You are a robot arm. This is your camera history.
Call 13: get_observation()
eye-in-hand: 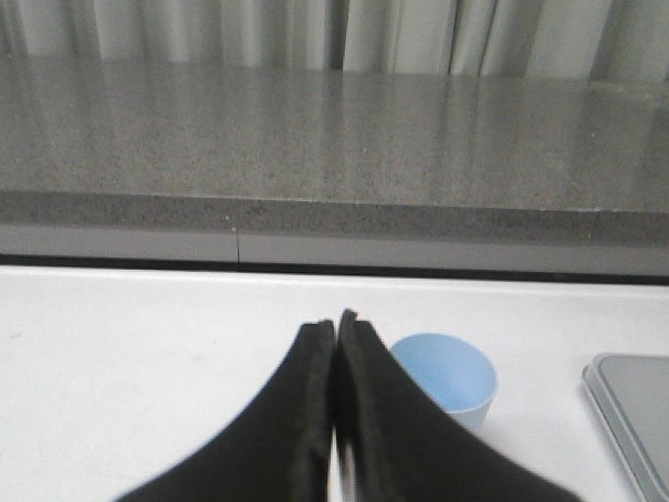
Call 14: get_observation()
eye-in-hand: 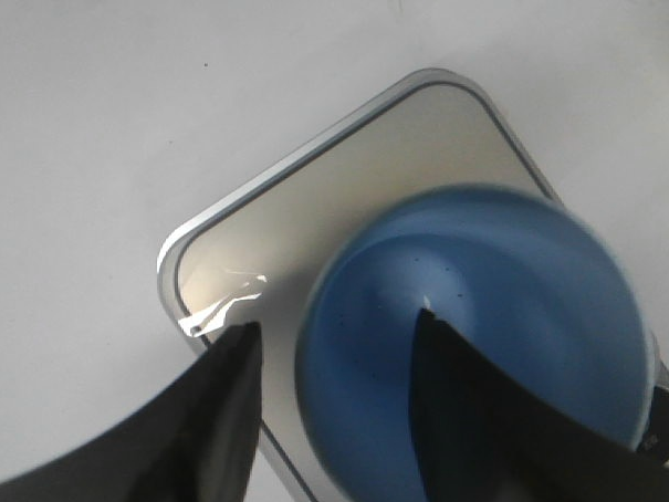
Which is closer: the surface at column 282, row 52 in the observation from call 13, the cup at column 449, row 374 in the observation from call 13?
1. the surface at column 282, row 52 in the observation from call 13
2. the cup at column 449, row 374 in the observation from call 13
2
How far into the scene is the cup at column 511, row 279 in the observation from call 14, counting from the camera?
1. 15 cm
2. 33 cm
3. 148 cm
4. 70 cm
1
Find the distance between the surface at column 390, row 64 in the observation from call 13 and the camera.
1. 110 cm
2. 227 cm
1
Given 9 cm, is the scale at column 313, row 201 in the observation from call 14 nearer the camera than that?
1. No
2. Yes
1
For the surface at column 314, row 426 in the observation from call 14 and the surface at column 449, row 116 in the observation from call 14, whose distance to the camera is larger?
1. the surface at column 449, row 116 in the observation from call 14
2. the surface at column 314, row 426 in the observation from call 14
1
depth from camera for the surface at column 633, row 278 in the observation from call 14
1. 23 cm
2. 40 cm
1
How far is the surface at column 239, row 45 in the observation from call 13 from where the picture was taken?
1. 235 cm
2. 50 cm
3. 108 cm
3
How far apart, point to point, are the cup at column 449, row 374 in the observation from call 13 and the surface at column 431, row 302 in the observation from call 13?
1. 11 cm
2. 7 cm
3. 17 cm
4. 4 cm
3
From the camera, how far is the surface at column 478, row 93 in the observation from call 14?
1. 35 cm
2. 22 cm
2
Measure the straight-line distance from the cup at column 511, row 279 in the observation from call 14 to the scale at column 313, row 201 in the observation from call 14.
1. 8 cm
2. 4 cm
1
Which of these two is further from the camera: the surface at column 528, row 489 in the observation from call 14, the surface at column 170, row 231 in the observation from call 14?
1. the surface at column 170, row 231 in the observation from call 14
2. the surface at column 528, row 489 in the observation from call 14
1
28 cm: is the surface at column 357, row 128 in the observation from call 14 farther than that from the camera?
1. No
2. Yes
1
